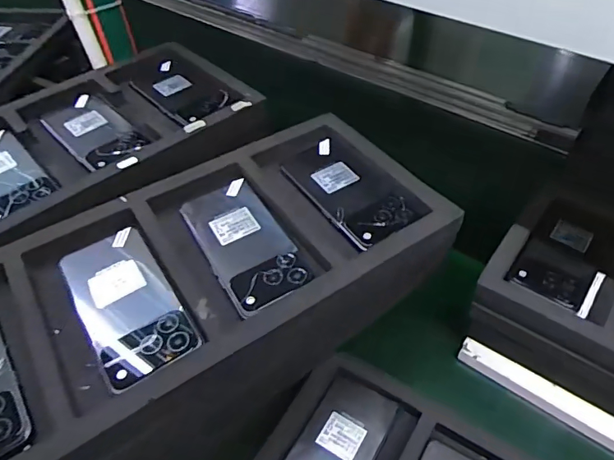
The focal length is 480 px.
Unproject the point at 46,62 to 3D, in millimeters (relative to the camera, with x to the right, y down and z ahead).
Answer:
(-482, -312, 916)

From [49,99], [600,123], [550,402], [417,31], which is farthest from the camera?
[417,31]

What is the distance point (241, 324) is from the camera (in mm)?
385

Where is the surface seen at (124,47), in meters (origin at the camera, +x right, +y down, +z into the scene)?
(-0.268, -0.270, 0.721)

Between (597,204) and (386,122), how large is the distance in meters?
0.340

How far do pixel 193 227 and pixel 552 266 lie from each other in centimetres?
37.6

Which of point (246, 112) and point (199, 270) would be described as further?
point (246, 112)

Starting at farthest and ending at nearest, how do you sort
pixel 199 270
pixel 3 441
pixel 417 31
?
pixel 417 31 → pixel 199 270 → pixel 3 441

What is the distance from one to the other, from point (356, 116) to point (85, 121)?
1.252 ft

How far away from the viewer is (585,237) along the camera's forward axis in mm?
521

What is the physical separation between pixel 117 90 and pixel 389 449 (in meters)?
0.573

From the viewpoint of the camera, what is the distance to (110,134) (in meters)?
0.635

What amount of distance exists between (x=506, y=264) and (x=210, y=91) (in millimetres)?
422

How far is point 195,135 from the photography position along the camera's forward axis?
555 millimetres

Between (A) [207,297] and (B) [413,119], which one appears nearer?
(A) [207,297]

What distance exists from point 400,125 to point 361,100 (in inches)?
3.01

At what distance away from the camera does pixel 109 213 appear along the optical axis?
485 millimetres

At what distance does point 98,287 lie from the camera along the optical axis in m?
0.437

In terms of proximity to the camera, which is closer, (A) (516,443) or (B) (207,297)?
(B) (207,297)

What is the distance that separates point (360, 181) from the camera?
19.44 inches

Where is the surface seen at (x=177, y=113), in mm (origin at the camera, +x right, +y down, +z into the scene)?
(-164, -148, 615)

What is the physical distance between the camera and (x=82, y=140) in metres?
0.602

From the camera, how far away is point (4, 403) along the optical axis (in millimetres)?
368
